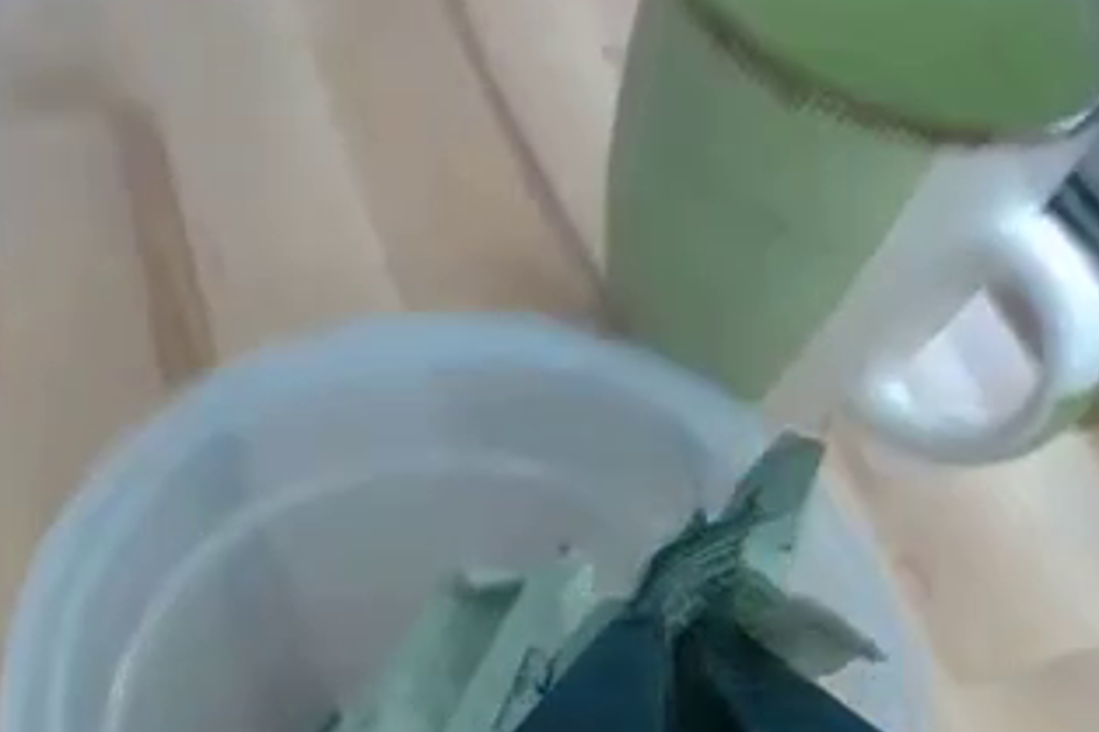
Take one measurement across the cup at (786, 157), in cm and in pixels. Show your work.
Physical size ≈ 8.3 cm
Edges: (613, 151), (1068, 168)
Size in pixels = √((1068 − 613)² + (168 − 151)²) = 455 px
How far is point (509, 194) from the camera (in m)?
0.301
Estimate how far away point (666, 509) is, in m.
0.170
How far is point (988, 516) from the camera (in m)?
0.273
